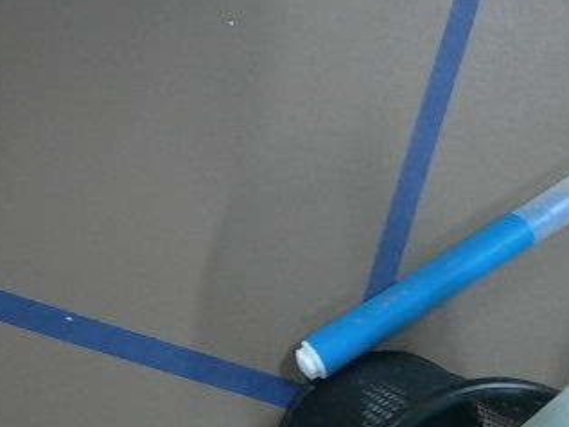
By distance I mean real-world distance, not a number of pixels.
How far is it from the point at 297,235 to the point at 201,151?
0.046 meters

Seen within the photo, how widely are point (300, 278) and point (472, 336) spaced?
7.0 centimetres

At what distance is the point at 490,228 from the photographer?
307mm

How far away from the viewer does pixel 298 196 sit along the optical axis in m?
0.303

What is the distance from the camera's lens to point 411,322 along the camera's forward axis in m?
0.299

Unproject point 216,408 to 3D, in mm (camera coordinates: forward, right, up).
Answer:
(294, -24, -69)

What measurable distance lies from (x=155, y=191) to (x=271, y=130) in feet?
0.155

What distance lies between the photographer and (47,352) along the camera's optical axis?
0.284 meters

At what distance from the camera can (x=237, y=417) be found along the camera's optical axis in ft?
0.968

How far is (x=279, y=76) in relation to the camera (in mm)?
304

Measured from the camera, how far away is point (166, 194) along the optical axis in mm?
294

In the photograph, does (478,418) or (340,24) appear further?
(340,24)

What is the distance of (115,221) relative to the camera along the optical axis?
29.1 centimetres

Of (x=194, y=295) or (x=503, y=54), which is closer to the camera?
(x=194, y=295)

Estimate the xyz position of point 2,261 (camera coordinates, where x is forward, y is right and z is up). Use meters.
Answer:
(0.283, -0.095, -0.016)

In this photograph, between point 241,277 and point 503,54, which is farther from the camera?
point 503,54

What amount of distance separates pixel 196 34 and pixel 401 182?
9.2 cm

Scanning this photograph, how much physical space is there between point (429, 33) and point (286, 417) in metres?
0.152

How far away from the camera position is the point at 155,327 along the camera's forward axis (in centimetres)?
29.1

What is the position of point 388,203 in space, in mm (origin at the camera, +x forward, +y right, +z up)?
(310, 39, 4)

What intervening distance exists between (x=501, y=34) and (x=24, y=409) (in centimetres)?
22.2
